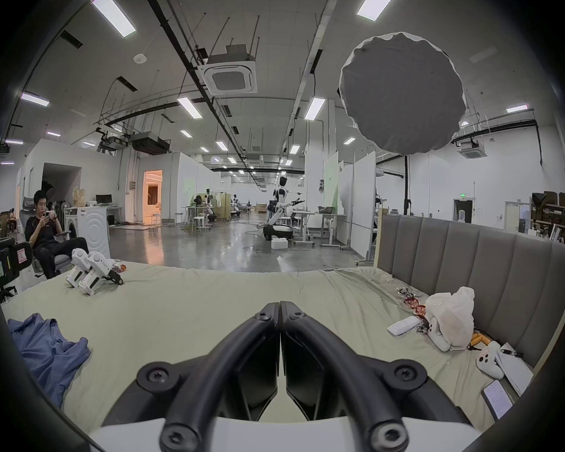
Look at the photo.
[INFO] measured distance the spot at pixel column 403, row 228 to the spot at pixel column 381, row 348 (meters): 0.64
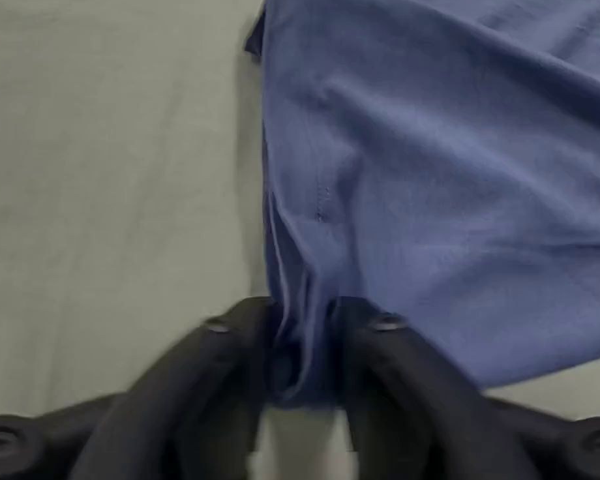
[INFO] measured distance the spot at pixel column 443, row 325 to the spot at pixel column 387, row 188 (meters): 0.07
